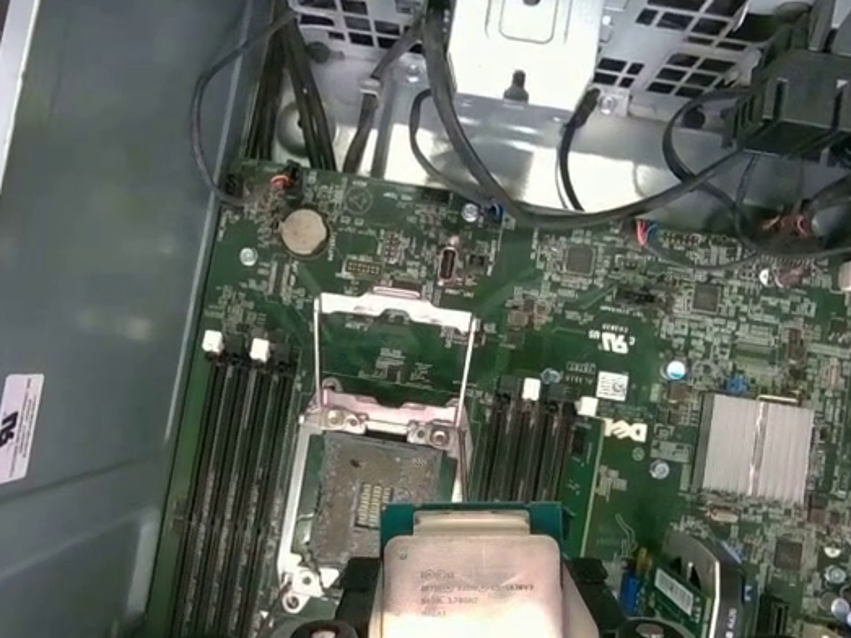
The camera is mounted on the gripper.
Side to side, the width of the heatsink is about 47 mm.
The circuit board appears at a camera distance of 286 mm.
